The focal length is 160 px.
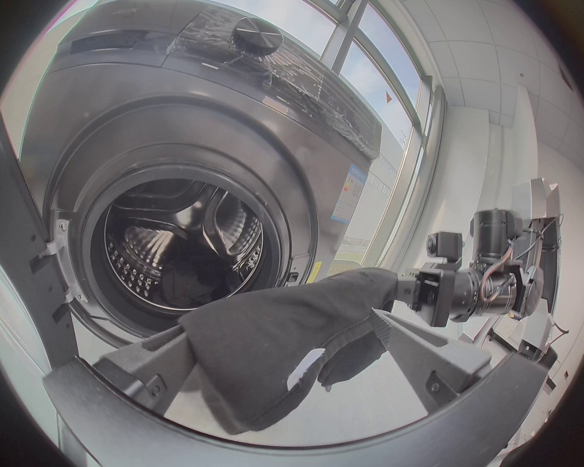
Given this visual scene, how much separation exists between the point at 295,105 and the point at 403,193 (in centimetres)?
198.7

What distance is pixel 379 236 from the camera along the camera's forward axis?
1.722 m

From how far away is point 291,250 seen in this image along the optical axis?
287 mm

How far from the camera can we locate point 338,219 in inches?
12.06

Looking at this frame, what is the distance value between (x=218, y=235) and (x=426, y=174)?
2.391 metres

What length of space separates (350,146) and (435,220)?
88.38 inches

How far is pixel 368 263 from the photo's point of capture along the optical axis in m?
1.810

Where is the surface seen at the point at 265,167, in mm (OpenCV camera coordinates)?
(-34, -87, 199)

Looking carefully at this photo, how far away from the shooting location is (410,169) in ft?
5.147

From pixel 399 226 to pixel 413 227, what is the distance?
0.847ft

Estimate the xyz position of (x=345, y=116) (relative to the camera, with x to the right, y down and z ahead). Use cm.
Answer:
(8.7, -18.9, 21.1)

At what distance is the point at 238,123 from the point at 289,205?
0.440 feet

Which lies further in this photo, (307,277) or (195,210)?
(195,210)

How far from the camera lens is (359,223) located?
1.598 metres

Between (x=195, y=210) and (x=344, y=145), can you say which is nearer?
(x=344, y=145)

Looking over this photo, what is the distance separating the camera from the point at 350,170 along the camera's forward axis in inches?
10.66

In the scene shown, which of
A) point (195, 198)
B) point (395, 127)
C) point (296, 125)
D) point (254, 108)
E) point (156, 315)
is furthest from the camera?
point (395, 127)

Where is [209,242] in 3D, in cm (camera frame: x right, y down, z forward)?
(-26.3, 3.0, 47.0)

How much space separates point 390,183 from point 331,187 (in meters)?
1.802

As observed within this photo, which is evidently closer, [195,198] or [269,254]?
[269,254]

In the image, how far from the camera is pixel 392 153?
1.462m

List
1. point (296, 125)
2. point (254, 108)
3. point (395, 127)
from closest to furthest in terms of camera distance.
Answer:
point (254, 108) → point (296, 125) → point (395, 127)

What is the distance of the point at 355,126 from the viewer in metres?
0.228
